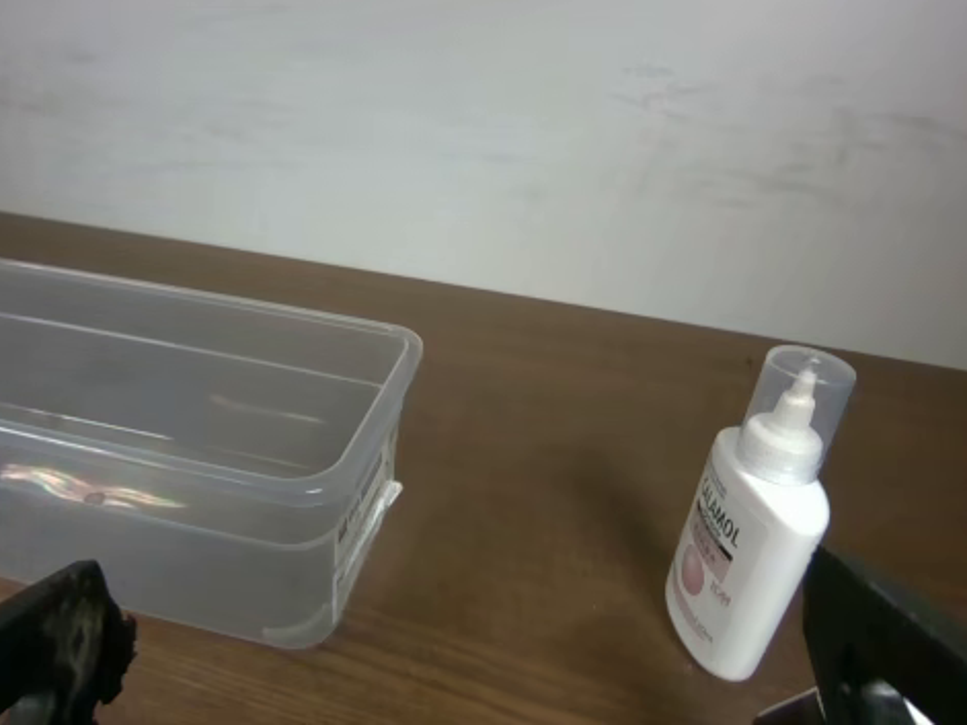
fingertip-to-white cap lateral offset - right 13.2 cm
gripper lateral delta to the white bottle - right 11.8 cm
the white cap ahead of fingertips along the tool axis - 13.8 cm
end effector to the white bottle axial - 12.3 cm
